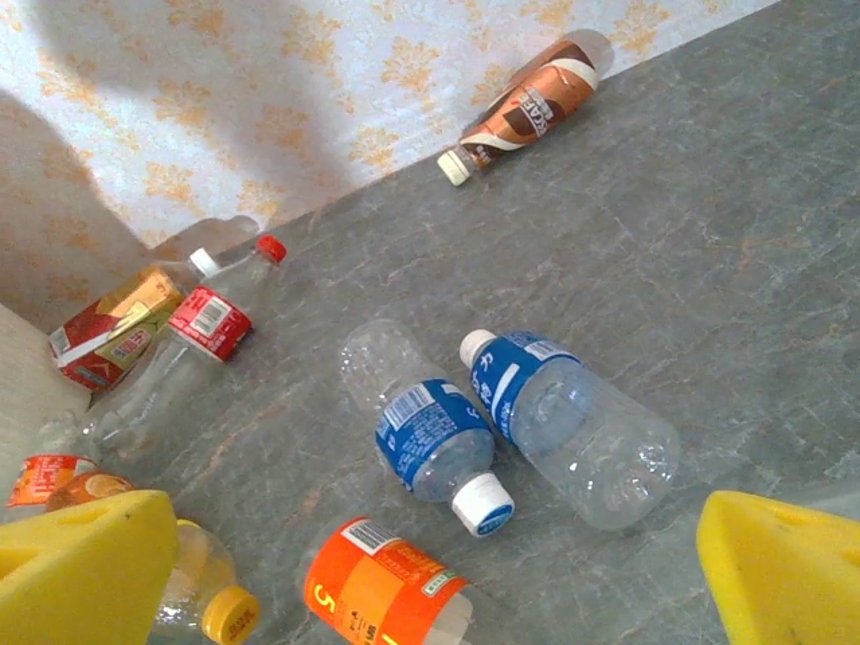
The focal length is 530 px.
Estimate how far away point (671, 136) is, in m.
0.454
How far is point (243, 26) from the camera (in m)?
0.459
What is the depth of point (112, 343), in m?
0.521
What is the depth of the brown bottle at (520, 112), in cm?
47.0
